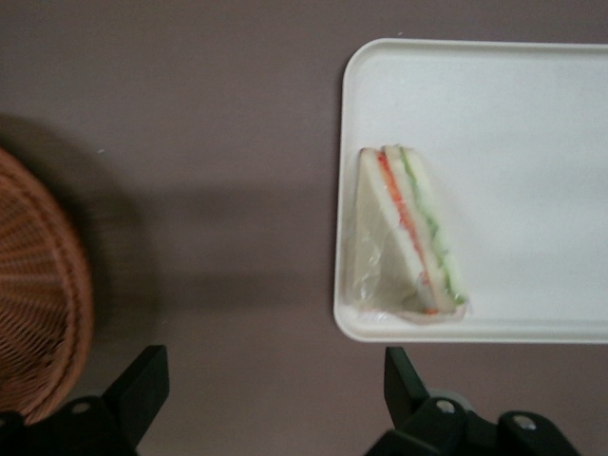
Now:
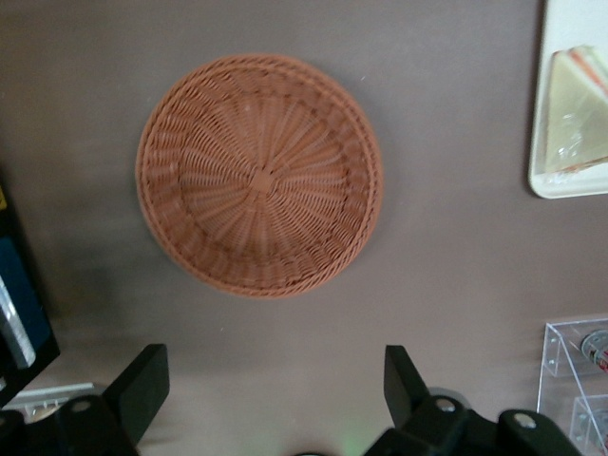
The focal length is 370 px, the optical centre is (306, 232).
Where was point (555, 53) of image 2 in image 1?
[361, 151]
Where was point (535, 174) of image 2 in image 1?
[338, 306]
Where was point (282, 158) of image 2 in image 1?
out of view
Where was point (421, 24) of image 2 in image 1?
[178, 89]
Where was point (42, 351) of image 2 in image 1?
out of view
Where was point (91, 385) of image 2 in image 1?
out of view
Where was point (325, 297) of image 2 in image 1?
hidden
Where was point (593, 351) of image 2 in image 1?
out of view
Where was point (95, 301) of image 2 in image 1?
out of view
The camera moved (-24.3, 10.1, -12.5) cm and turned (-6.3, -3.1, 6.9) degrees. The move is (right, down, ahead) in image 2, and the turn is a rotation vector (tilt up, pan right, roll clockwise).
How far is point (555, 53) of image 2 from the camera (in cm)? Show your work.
Match in image 1: (361, 151)
Lens distortion: small
Without the rotation = (361, 151) rotated by (6.3, 3.1, -6.9) degrees = (371, 99)
Shift in x = 371 - 555 = -184 px
Pixels from centre = 371 - 306 = 65 px
Depth = (focal length · move right - pixels from centre · move ahead) / shift = (370 · (-24.3) - 65 · (-12.5)) / (-184) = (-8991 - (-812.5)) / (-184) = -8178.5 / (-184) = 44.4 cm
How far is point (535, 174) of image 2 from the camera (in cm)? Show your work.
Match in image 1: (338, 306)
Lens distortion: small
Without the rotation = (338, 306) rotated by (6.3, 3.1, -6.9) degrees = (364, 259)
Shift in x = 364 - 535 = -171 px
Pixels from centre = 364 - 306 = 58 px
Depth = (focal length · move right - pixels from centre · move ahead) / shift = (370 · (-24.3) - 58 · (-12.5)) / (-171) = (-8991 - (-725)) / (-171) = -8266 / (-171) = 48.3 cm
